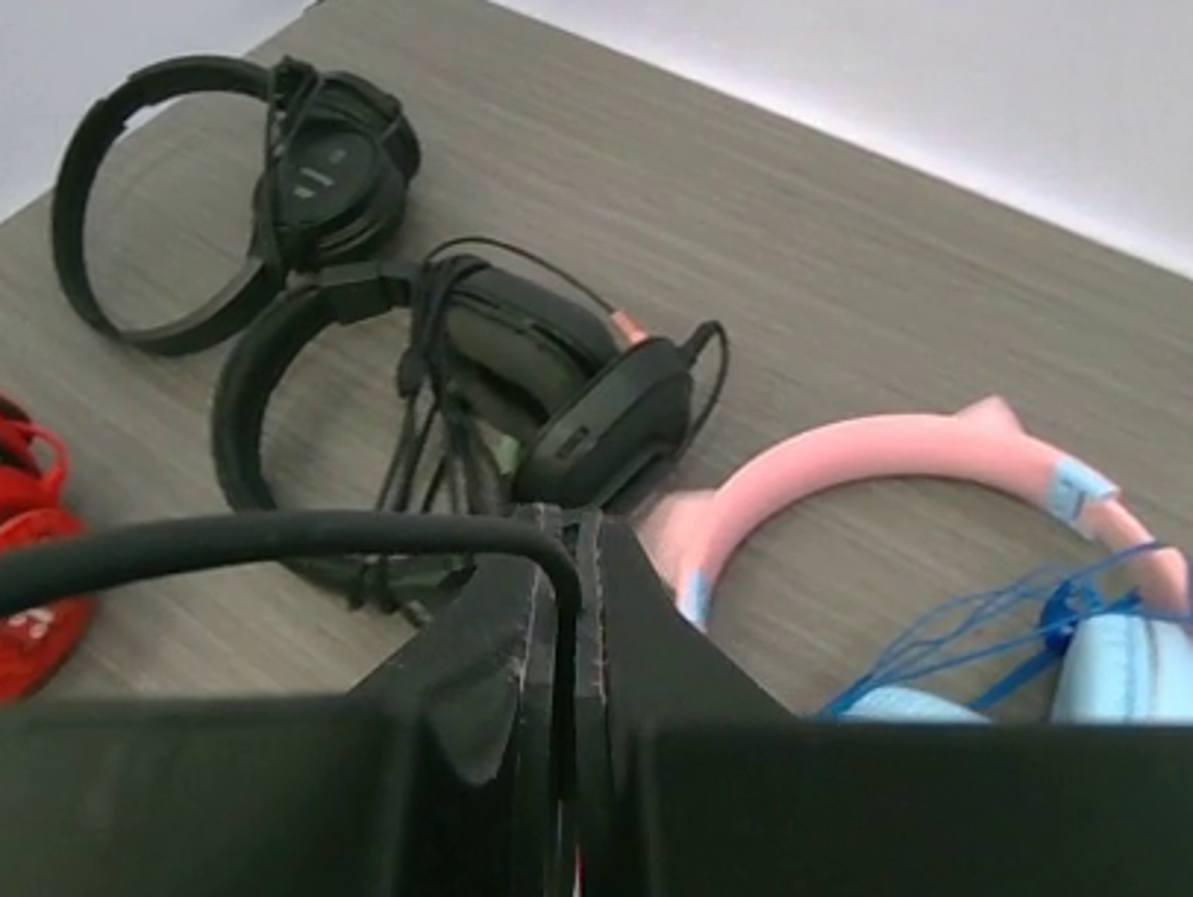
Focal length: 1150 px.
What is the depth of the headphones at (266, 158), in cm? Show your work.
Actual size ≈ 17.8 cm
Edges: (57, 275), (383, 93)
Size in the image = sqrt((383 - 57)^2 + (275 - 93)^2) = 373 px
Depth = focal length * actual size / size in the image = 1150 * 17.8 / 373 = 54.9 cm
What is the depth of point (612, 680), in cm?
8.9
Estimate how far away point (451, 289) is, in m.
0.459
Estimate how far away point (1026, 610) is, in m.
0.432
